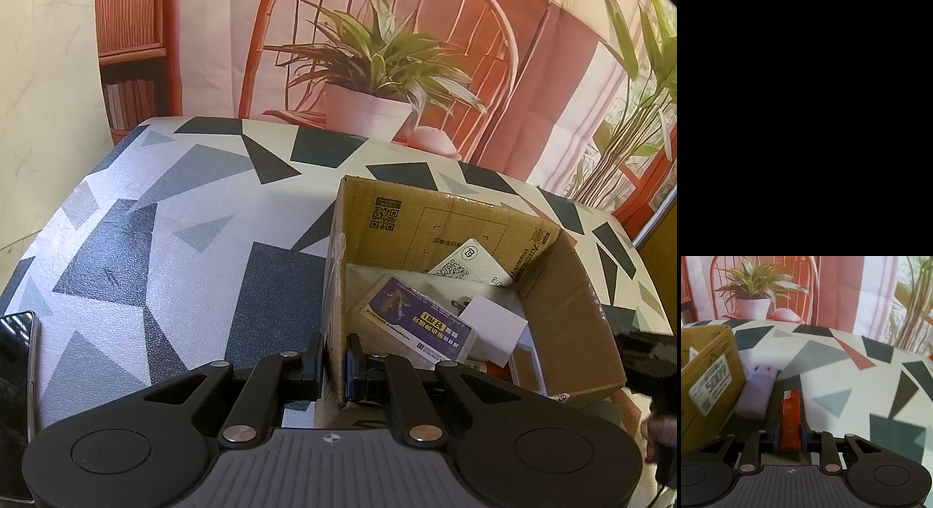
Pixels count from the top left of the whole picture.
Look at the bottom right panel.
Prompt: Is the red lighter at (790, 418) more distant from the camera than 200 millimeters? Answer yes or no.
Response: no

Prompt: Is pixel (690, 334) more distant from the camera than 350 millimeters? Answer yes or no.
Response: no

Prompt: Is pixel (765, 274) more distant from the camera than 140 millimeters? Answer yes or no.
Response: yes

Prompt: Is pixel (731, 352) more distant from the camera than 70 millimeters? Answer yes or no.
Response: yes

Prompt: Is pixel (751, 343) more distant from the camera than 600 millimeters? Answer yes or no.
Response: no

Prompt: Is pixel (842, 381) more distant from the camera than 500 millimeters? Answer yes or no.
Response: no

